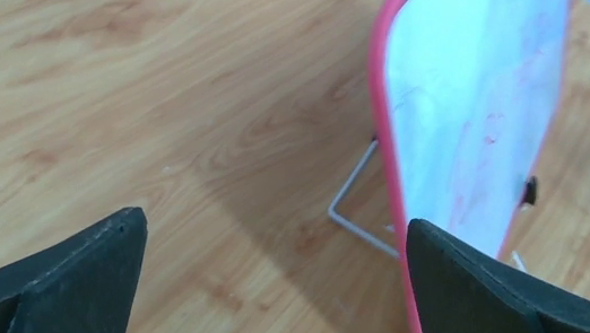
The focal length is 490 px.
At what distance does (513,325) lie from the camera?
0.083m

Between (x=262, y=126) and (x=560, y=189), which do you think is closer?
(x=262, y=126)

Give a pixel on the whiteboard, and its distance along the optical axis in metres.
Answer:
(489, 59), 0.294 metres

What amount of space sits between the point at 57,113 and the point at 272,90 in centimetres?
20.1

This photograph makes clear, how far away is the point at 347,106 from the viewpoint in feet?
1.674

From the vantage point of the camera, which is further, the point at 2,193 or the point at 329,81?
the point at 329,81

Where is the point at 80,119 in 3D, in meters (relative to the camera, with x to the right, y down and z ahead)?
(-0.182, -0.040, 0.405)

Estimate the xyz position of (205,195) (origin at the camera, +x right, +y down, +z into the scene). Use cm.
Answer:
(-7.5, 2.4, 40.5)

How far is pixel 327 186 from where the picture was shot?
0.449 m

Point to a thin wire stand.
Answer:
(340, 218)

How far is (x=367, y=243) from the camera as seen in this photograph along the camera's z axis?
0.431m

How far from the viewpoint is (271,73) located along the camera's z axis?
0.500 metres

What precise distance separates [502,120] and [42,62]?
0.383 meters

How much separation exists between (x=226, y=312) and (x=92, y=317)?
26.5 centimetres

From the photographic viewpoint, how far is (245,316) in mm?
365

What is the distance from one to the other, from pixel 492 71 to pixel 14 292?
0.967 feet

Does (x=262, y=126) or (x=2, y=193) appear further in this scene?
(x=262, y=126)

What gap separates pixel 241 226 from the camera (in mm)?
402

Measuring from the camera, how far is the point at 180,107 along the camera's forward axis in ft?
1.453
